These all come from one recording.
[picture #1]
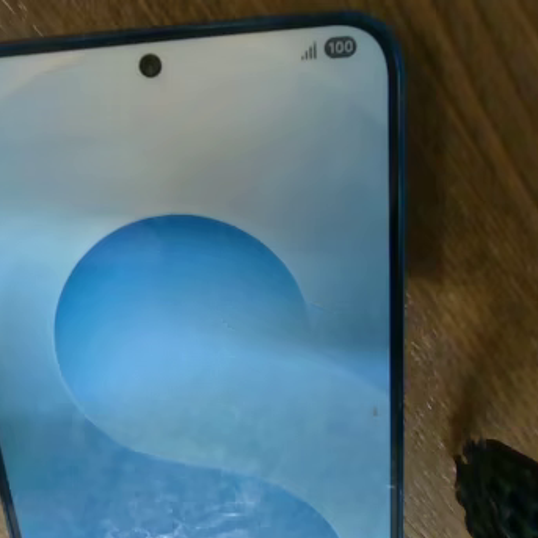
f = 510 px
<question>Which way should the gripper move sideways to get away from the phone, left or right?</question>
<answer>Right</answer>
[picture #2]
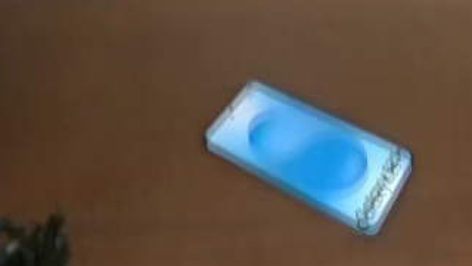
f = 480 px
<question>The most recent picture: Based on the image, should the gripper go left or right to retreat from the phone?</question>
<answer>Left</answer>
